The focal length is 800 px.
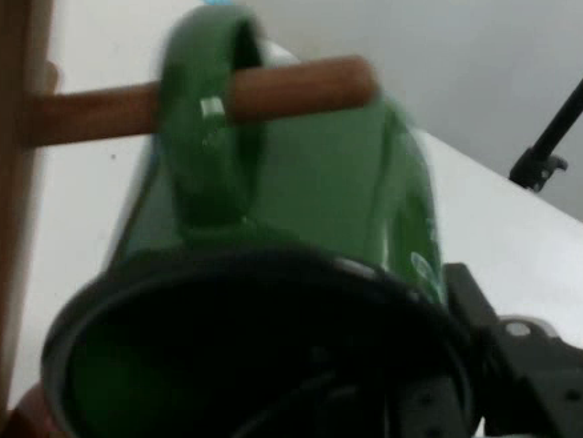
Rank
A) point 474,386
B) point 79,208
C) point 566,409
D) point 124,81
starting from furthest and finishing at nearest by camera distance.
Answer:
point 124,81 > point 79,208 > point 474,386 > point 566,409

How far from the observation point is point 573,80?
3.369 ft

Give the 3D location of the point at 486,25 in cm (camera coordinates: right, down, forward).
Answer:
(24.5, -24.3, 101.2)

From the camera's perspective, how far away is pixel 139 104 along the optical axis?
147mm

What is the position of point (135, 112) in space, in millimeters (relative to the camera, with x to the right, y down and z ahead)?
(-29, -20, 148)

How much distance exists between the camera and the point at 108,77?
542 mm

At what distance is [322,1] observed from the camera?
3.455ft

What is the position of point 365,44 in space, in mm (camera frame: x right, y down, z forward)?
(99, -234, 1077)

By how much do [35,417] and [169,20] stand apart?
432 millimetres

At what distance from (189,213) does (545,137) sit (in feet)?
2.383

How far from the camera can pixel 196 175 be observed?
13.7 centimetres

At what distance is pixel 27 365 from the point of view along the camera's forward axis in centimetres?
38.9

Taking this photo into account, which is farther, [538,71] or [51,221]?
[538,71]

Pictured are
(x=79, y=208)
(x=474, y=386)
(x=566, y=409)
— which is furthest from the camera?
(x=79, y=208)

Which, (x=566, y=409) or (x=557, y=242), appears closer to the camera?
(x=566, y=409)

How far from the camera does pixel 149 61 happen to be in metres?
0.569

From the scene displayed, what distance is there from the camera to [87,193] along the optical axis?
0.468 meters

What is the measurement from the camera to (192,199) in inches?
5.41

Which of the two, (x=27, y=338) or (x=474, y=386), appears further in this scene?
(x=27, y=338)

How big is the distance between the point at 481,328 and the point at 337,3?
0.943 metres

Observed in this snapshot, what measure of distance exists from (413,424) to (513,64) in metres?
0.985

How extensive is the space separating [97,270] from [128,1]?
25.6 centimetres
